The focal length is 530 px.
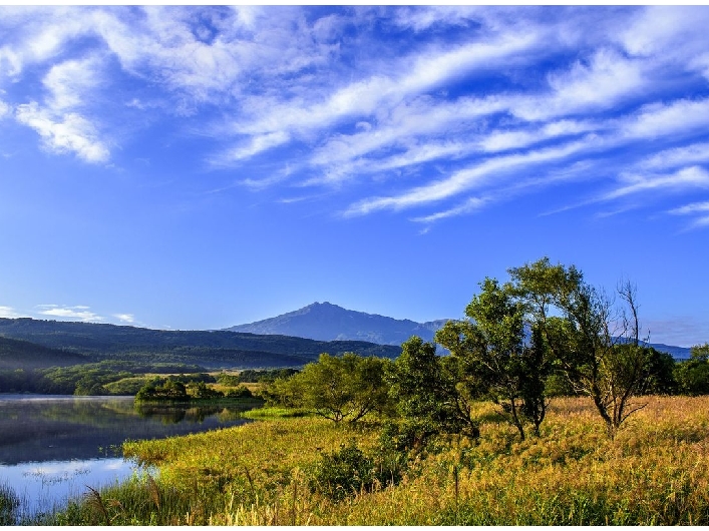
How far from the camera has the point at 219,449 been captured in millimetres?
36165

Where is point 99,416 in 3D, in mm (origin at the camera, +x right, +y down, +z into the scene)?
(-34999, 20793, 71535)

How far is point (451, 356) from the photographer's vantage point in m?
27.0

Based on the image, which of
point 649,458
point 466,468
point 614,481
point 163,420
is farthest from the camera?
point 163,420

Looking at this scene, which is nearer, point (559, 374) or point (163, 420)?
point (559, 374)

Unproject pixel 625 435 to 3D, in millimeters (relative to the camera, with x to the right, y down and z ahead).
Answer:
(11482, 7234, 22598)

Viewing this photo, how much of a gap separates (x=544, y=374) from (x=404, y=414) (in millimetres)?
7394

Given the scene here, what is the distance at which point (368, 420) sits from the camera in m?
52.1

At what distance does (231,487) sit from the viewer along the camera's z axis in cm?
2190

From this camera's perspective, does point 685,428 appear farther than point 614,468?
Yes

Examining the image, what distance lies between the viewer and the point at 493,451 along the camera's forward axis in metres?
24.4

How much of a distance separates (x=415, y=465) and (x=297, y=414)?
5436 cm

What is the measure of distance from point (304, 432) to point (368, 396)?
21.2 feet

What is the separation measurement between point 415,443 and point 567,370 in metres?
8.51

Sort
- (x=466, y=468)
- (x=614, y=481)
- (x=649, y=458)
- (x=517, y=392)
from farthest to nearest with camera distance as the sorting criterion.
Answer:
(x=517, y=392) > (x=466, y=468) > (x=649, y=458) > (x=614, y=481)

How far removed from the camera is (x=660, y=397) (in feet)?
142

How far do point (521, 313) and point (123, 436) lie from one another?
134 ft

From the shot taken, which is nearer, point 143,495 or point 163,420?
point 143,495

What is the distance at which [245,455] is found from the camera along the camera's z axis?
32.3 m

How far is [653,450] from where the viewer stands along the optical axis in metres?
19.2

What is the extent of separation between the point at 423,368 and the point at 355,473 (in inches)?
356

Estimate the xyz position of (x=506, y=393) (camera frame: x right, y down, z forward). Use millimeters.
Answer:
(7324, 6174, 25492)

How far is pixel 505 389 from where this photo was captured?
83.6ft
